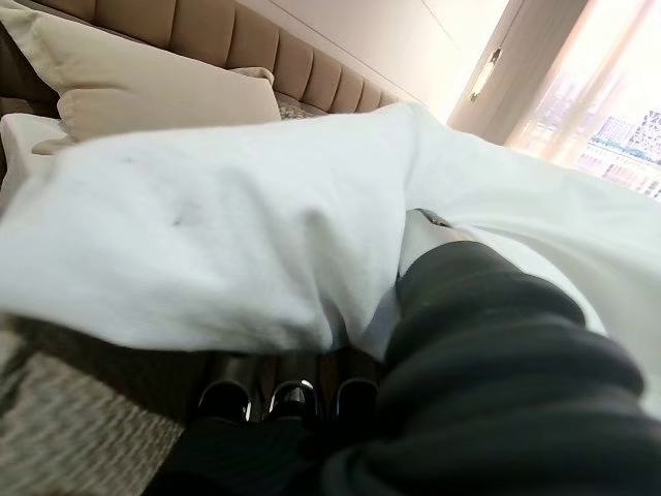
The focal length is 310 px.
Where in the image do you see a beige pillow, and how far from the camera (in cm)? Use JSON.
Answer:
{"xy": [134, 83], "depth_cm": 69.2}

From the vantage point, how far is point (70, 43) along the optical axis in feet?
2.21

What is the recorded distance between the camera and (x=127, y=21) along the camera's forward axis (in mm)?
803

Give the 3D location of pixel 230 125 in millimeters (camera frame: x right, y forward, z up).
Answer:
(-238, 836, 338)

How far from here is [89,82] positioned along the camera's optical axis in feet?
2.21

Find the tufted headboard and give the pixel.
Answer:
[258,51]

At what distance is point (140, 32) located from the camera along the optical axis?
0.83 meters

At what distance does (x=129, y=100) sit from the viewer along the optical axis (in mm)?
672

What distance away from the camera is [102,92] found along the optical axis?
663mm

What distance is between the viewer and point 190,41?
0.93 m

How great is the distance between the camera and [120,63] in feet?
2.29

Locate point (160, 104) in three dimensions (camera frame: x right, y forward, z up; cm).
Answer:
(-35.7, 70.8, 33.2)
